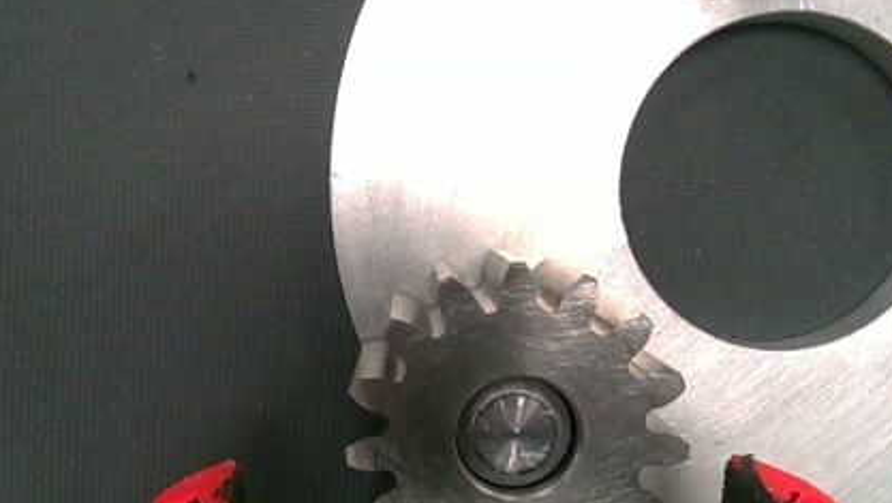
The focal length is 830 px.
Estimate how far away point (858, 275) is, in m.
0.13
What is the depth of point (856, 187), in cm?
12.7
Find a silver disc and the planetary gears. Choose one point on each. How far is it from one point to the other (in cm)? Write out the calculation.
Silver disc: at (473, 157), depth: about 12.1 cm
Planetary gears: at (512, 452), depth: about 9.8 cm
Difference across the image: about 3.9 cm
Depth difference = 12.1 - 9.8 = 2.3 cm
Distance = sqrt(difference across the image^2 + depth difference^2) = sqrt(3.9^2 + 2.3^2) = 4.5 cm
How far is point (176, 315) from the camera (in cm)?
12.9
